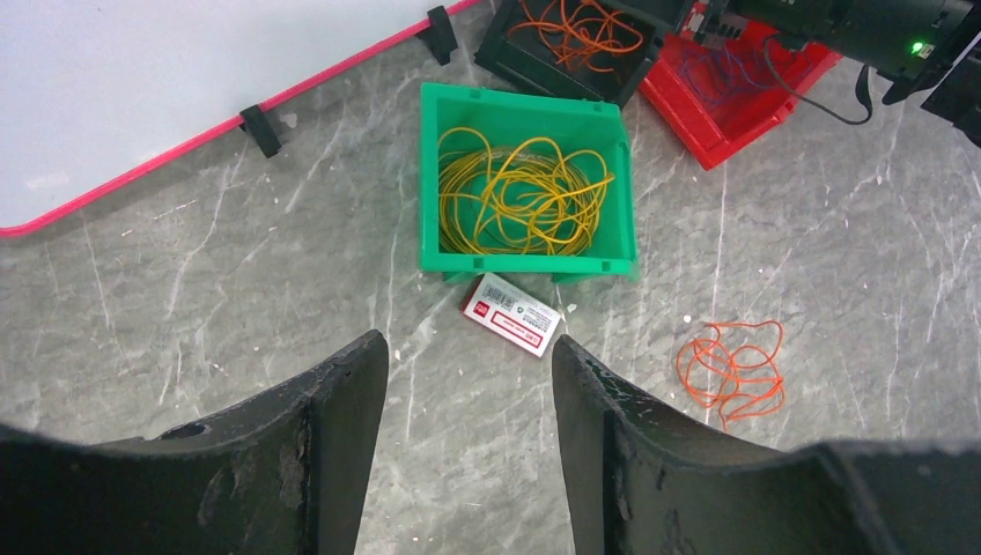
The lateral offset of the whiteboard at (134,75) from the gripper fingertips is 8 inches to the left.
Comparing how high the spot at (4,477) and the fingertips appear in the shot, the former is lower.
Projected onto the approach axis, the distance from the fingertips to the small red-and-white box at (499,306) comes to 6 inches.
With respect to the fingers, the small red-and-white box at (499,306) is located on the right.
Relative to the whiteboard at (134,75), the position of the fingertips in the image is lower.
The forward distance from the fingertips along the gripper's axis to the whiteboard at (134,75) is 8 inches.
